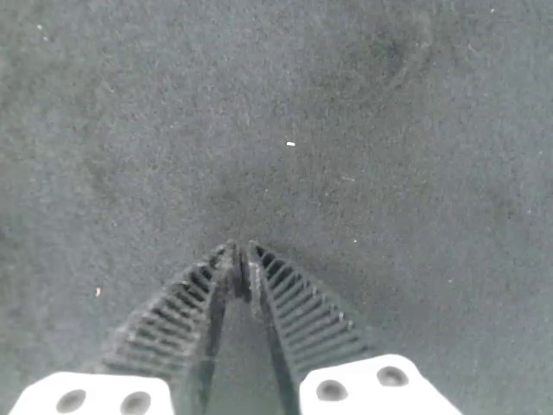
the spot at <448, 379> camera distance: 6.0 in
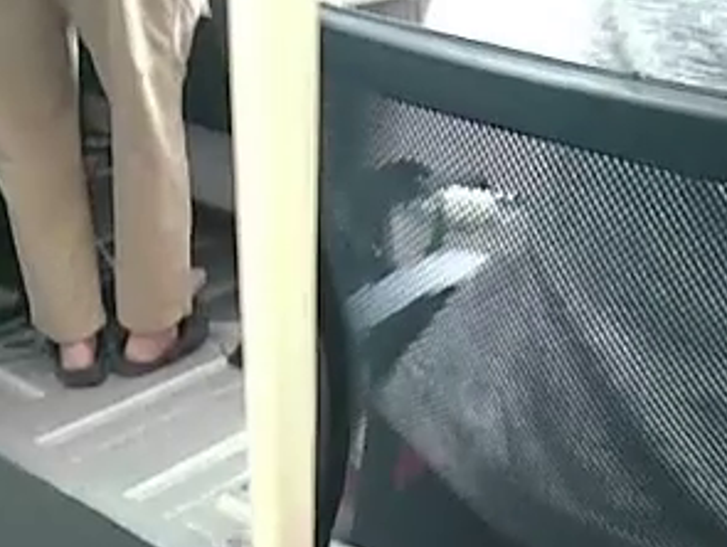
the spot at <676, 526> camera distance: 21.1 in
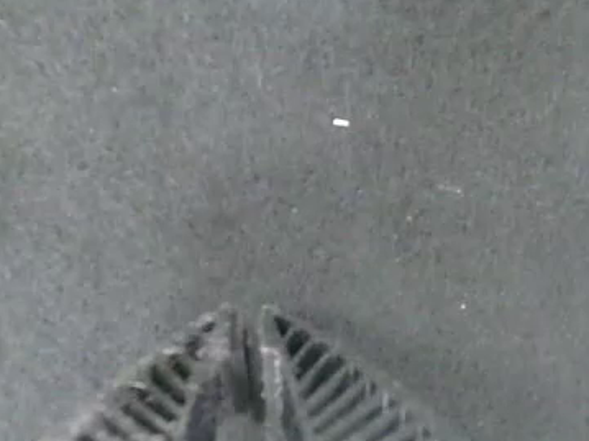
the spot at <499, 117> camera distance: 5.4 in
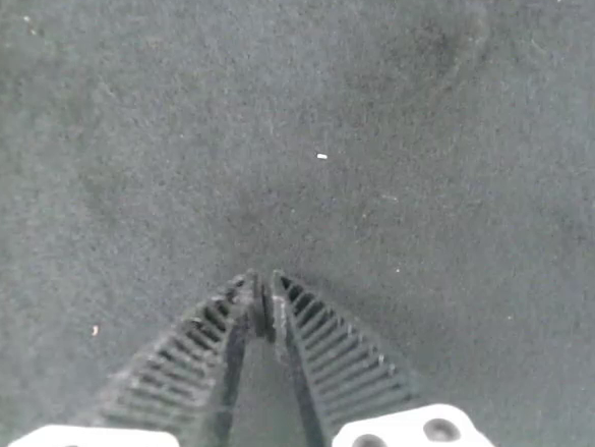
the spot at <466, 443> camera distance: 2.9 in
